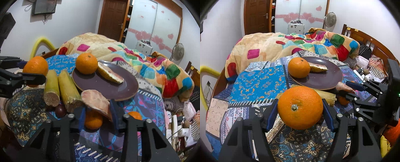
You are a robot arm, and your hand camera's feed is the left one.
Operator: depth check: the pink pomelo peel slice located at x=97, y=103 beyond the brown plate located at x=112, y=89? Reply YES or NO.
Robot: NO
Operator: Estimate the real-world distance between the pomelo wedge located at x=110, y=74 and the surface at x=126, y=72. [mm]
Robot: 82
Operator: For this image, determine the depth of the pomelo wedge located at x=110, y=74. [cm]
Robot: 21.3
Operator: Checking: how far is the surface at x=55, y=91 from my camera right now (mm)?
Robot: 118
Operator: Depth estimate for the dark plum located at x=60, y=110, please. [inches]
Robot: 4.8
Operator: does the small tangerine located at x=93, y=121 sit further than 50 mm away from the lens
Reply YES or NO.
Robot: YES
